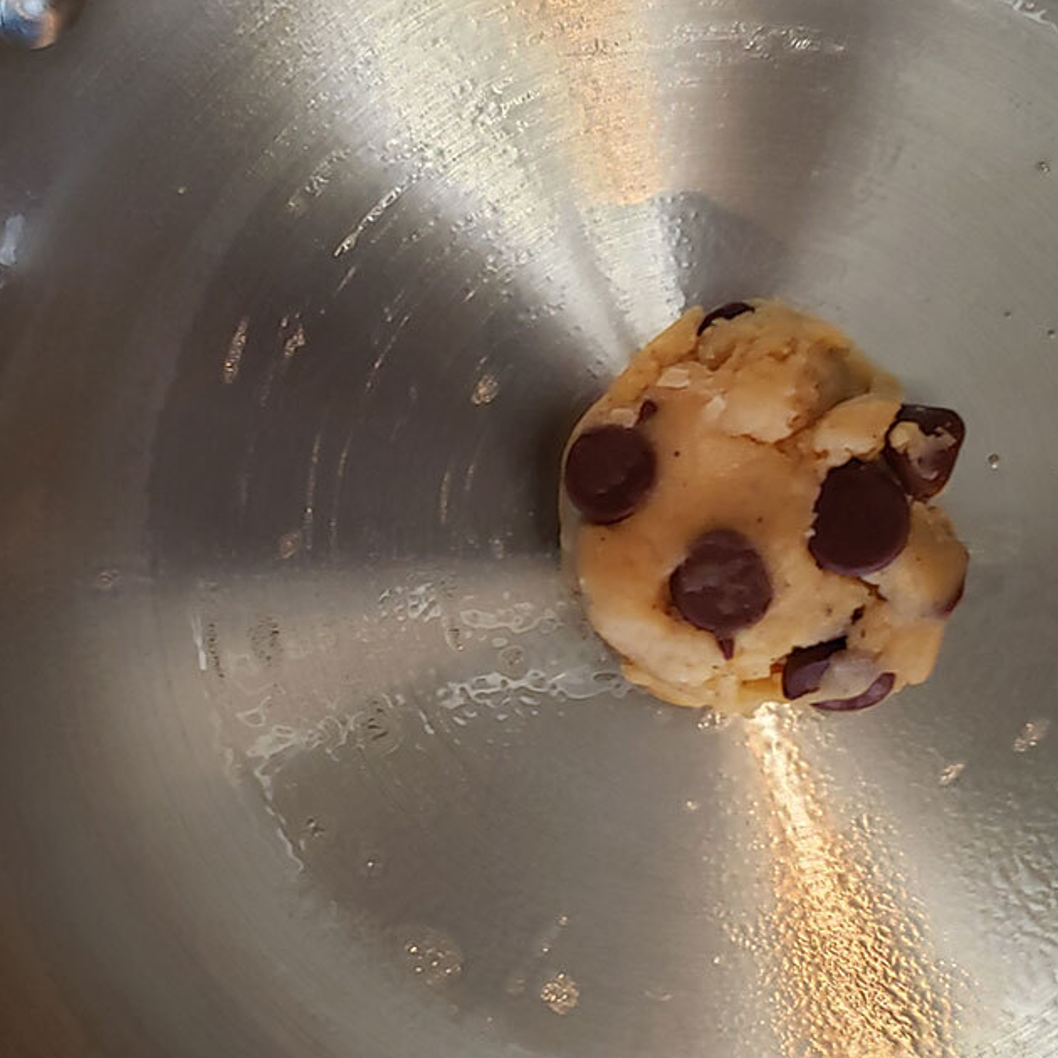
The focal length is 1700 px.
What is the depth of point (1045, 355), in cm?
18.8
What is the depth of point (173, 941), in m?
0.185
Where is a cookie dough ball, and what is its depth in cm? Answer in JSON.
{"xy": [764, 518], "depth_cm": 17.8}
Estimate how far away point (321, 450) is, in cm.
18.4
